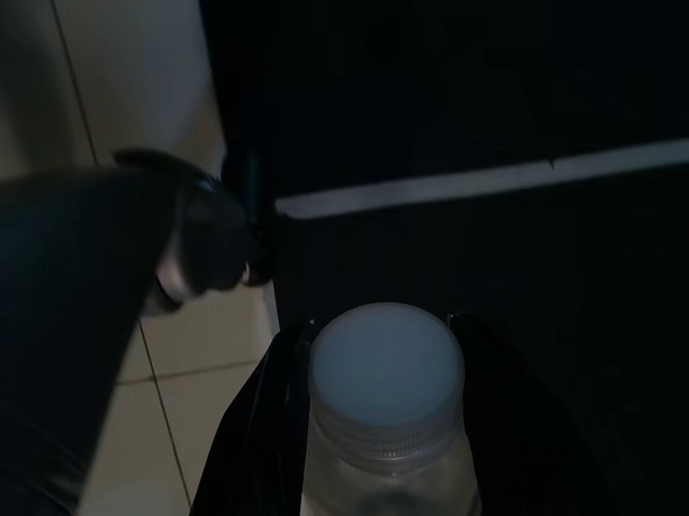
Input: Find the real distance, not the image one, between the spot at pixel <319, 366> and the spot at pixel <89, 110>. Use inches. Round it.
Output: Around 23 inches
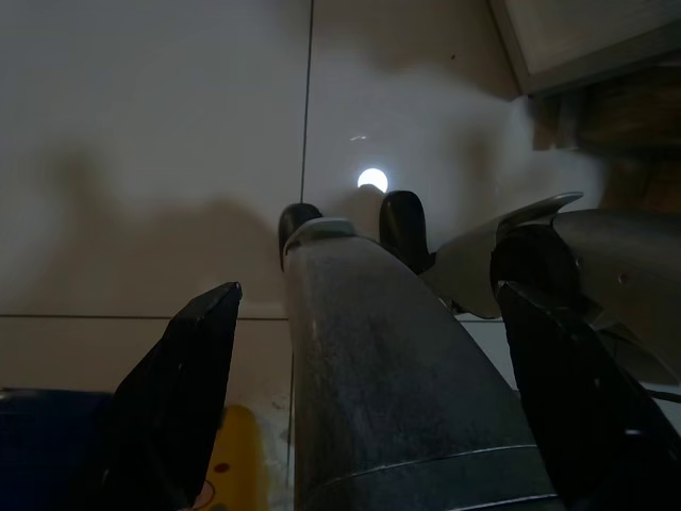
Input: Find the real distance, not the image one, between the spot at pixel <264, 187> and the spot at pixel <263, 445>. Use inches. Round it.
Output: Around 15 inches
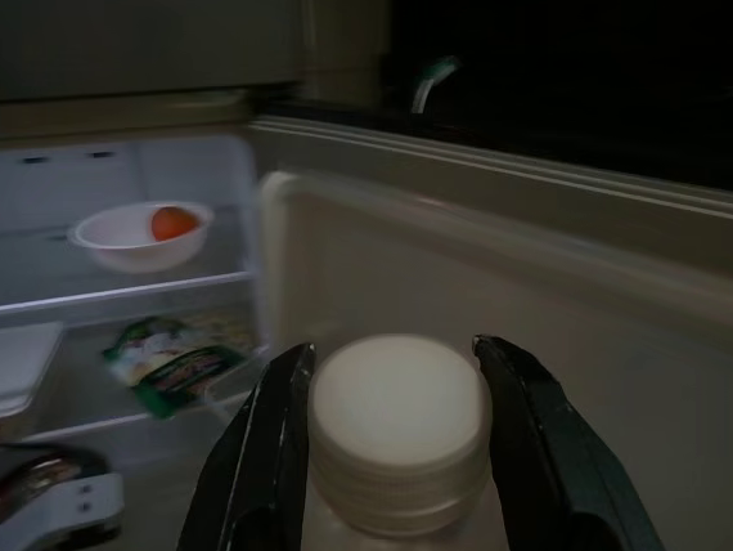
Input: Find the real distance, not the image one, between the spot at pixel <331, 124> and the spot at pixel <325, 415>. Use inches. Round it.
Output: Around 10 inches
